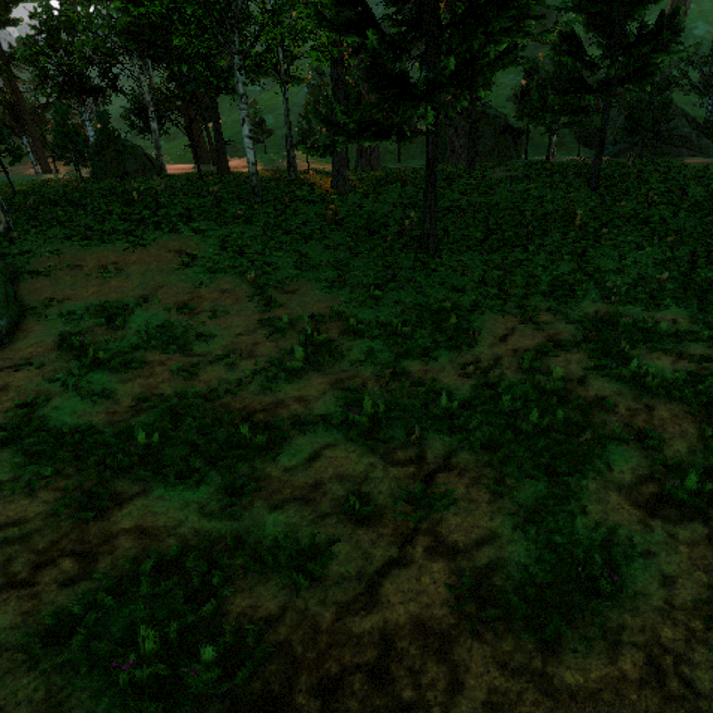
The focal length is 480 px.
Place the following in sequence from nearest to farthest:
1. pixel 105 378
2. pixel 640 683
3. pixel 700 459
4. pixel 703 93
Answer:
pixel 640 683 < pixel 700 459 < pixel 105 378 < pixel 703 93

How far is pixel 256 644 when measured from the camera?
5160mm

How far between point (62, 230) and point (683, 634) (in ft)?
66.6

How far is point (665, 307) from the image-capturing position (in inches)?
554

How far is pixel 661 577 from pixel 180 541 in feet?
21.0

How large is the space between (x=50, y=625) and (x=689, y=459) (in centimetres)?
934

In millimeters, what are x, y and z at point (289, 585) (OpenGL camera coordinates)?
(-844, -2925, -5934)

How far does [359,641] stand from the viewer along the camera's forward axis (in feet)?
16.8

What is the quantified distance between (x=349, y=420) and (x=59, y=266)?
1232 cm

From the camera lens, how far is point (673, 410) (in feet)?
28.3

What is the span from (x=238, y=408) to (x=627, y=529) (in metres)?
7.52

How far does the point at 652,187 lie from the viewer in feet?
76.3

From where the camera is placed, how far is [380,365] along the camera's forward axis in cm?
1166

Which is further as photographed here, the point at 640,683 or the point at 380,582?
the point at 380,582

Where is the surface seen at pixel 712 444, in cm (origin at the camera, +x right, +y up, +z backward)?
(608, -150, -756)

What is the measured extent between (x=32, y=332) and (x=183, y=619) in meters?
11.1

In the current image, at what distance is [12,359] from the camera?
12.5 m

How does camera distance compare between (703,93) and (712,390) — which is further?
(703,93)

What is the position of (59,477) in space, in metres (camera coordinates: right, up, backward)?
(-4.91, -2.05, -8.26)

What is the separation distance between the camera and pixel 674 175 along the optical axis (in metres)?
25.0

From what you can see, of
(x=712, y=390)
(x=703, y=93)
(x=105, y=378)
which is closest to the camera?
(x=712, y=390)

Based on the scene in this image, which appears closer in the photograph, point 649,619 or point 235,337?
point 649,619

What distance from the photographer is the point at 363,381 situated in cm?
1092
